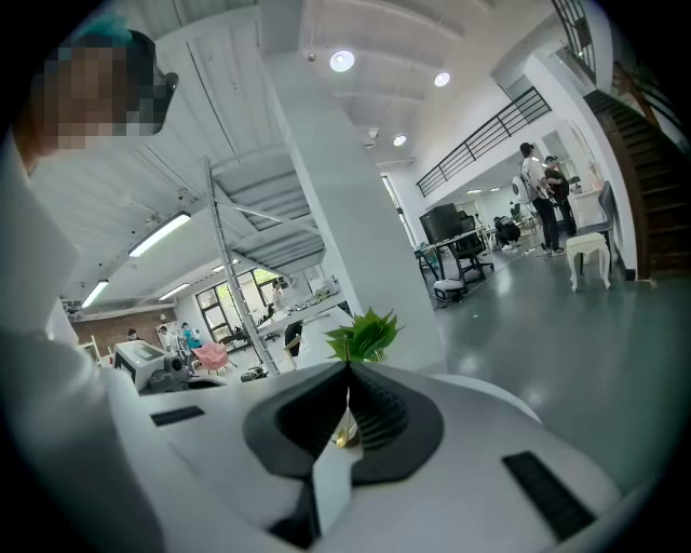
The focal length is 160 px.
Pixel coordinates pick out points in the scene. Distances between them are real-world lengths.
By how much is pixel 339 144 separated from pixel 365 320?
1.976 feet

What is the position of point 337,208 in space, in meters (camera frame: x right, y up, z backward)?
(-0.032, 0.219, -0.484)

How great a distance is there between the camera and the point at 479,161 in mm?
3240

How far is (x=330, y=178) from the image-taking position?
0.483 m

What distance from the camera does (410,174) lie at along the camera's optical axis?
5642 millimetres

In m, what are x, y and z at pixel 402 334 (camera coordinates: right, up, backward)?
(0.183, -0.184, -0.517)

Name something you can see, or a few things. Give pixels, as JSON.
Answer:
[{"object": "spoon", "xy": [343, 436]}]

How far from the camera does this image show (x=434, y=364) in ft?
1.792

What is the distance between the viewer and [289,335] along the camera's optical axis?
239.7 cm

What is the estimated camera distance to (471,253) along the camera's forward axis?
2.218 meters

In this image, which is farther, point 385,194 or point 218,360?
point 218,360

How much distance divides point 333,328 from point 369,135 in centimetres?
542.1

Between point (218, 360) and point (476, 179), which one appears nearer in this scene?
point (218, 360)

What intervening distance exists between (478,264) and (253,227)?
3.043m

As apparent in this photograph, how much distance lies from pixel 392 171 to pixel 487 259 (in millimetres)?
4773

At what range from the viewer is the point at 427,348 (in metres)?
0.539

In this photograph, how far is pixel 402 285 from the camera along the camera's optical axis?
52.2cm

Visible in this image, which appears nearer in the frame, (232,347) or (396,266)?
(396,266)
